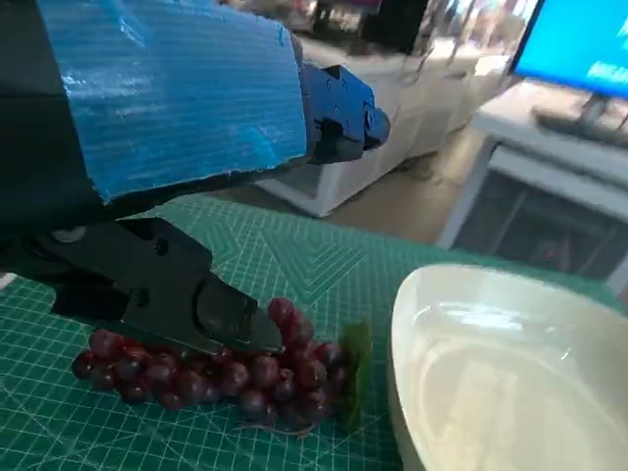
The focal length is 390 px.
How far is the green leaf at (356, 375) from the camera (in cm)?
25.5
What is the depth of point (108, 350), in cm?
21.6
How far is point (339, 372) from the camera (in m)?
0.24
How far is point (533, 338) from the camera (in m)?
0.34
